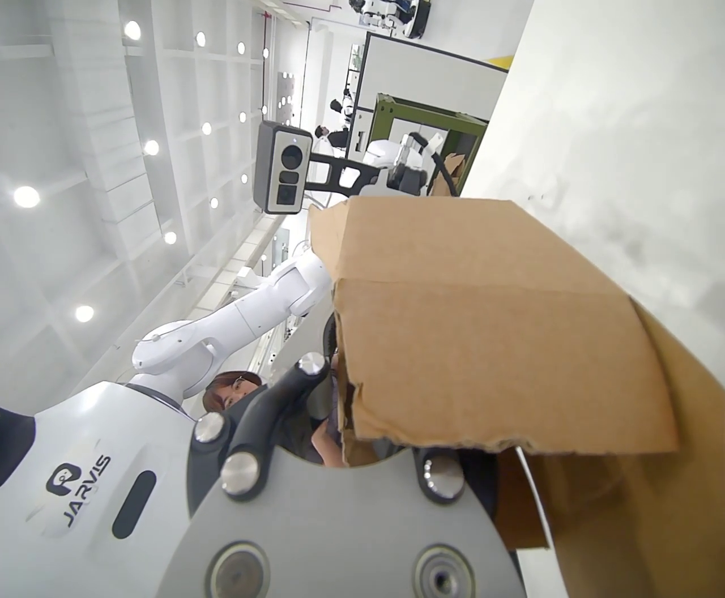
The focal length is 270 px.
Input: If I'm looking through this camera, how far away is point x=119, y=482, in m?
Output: It's roughly 0.284 m from the lens.
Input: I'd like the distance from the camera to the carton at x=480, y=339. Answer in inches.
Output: 2.5 in from the camera.
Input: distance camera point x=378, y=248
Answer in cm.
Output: I'd say 9.0 cm.
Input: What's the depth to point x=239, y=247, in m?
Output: Somewhere near 6.545 m.
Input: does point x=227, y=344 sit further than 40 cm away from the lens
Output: yep
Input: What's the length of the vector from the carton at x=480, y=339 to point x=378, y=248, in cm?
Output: Around 4.3 cm.
